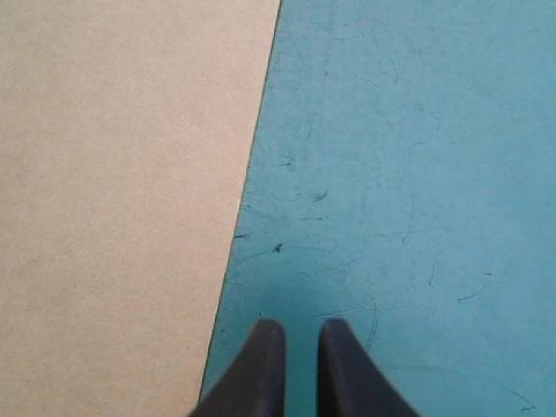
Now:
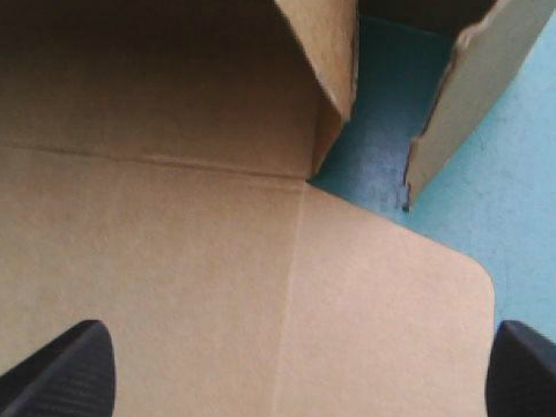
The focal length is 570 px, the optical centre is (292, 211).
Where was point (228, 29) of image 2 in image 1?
out of view
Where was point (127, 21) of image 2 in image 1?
out of view
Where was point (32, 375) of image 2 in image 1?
on the gripper
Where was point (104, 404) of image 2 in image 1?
on the gripper
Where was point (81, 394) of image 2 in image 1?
on the gripper
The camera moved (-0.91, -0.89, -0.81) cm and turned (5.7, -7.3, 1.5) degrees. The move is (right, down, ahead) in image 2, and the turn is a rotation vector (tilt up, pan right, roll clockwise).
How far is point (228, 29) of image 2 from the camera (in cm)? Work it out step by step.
Match in image 1: out of view, so can't triangulate
Estimated depth ≈ 32.2 cm
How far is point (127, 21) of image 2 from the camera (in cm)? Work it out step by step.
Match in image 1: out of view, so can't triangulate
Estimated depth ≈ 33.0 cm
